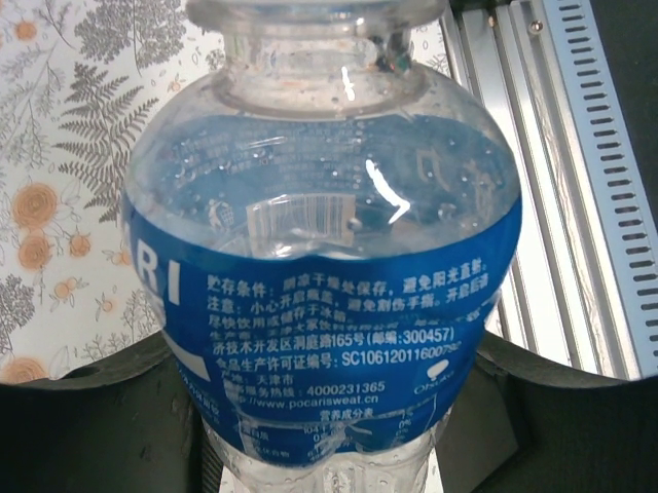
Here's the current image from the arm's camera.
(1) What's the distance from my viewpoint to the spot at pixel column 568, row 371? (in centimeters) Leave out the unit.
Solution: 7.5
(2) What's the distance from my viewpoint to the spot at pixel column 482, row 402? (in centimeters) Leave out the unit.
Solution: 8.3
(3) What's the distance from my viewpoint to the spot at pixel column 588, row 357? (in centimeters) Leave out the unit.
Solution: 30.0
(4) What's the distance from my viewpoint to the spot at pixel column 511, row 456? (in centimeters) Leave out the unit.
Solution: 7.3
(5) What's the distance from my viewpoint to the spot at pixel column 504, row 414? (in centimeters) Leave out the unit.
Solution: 7.4
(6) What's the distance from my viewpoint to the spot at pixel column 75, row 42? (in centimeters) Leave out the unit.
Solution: 37.2
